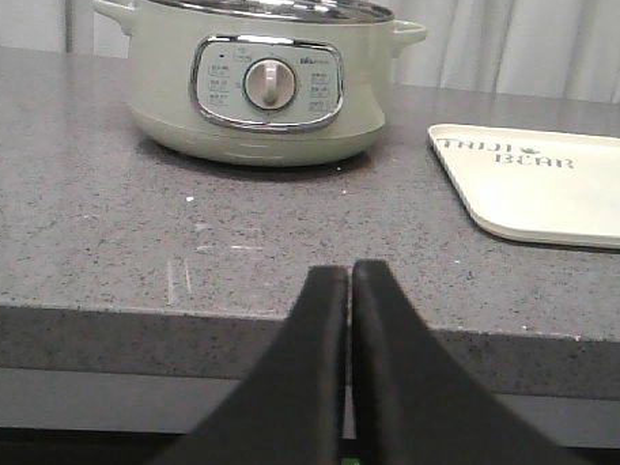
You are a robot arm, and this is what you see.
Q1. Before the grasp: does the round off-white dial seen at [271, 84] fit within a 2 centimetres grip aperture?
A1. No.

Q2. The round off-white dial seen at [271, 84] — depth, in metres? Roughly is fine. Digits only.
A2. 0.51

